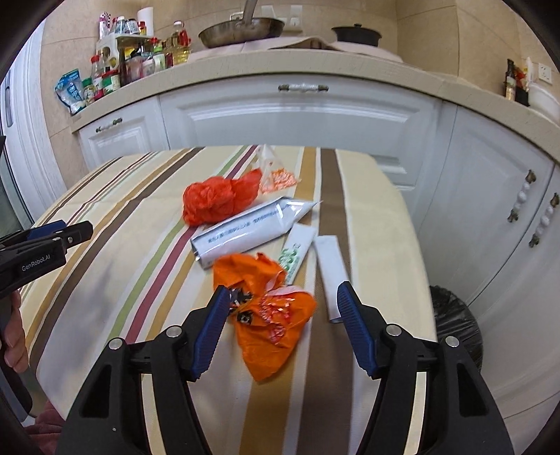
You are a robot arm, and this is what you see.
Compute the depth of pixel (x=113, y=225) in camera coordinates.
23.9 centimeters

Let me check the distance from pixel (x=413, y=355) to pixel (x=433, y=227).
68.6 centimeters

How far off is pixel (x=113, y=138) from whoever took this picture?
48.4 centimeters

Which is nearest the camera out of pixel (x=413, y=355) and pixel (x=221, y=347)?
pixel (x=413, y=355)

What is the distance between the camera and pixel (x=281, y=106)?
47.6 centimeters

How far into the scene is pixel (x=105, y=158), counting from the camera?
52.3 centimeters

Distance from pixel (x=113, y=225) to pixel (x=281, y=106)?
46.0 centimeters

